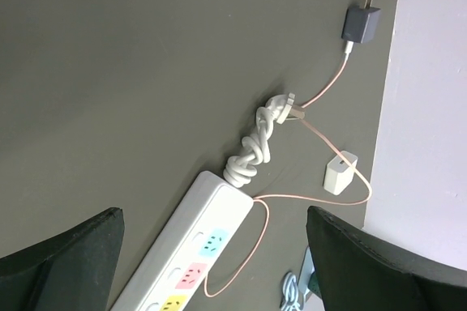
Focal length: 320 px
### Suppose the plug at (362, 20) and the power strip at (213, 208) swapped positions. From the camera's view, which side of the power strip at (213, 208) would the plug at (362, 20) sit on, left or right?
left

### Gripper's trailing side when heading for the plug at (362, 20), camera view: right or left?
left

